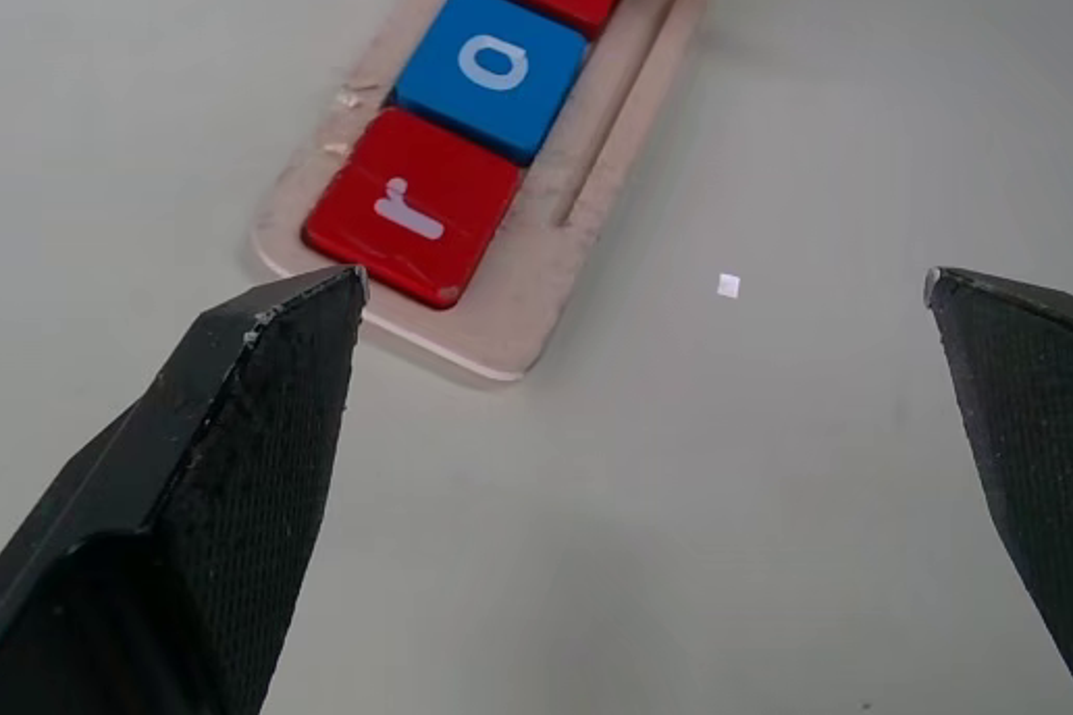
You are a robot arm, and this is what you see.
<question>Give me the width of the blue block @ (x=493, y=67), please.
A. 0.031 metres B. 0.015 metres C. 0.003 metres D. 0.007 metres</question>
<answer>A</answer>
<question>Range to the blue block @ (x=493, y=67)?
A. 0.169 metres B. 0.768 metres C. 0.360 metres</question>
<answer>A</answer>
